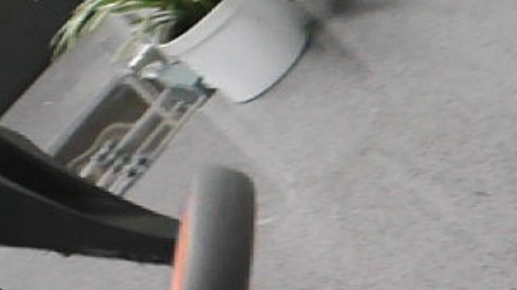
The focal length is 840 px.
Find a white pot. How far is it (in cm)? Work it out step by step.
Position in the image: (243, 45)
Endpoints: (213, 9), (278, 80)
Size in the image = √((278 - 213)² + (80 - 9)²) = 96 px
True size ≈ 12.8 cm
Depth = focal length · true size / size in the image = 840 · 12.8 / 96 = 112.0 cm
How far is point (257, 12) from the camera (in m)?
1.095
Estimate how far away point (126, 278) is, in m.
1.010
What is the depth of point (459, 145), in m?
0.733
